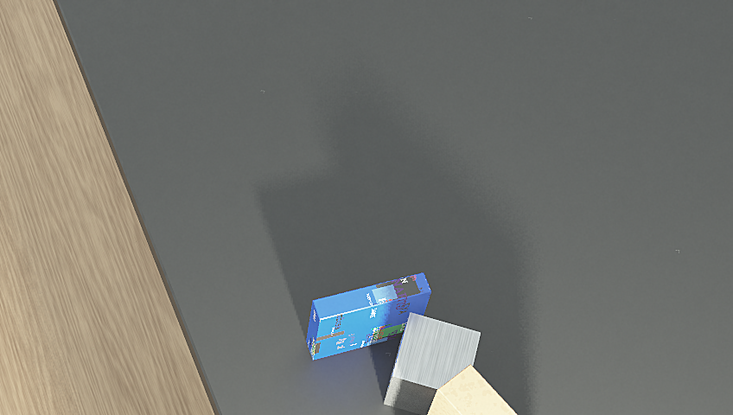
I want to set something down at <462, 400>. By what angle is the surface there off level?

0 deg

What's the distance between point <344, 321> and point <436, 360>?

85 millimeters

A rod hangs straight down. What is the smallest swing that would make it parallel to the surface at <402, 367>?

90 deg

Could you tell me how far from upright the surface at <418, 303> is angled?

0 deg

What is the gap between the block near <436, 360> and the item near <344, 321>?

4 millimeters

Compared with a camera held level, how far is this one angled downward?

57 deg

